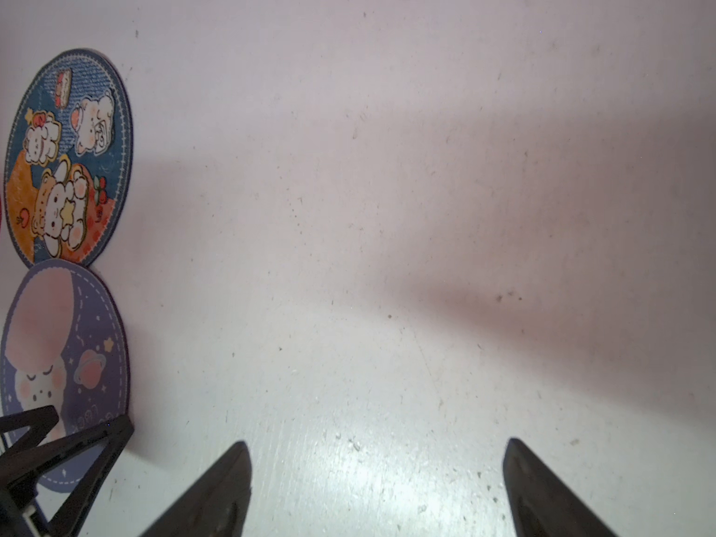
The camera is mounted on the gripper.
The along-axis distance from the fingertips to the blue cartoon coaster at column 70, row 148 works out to 22.2 cm.
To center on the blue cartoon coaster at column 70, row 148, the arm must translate left.
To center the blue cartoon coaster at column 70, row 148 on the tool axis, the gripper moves 26.8 cm left and 6.2 cm up.
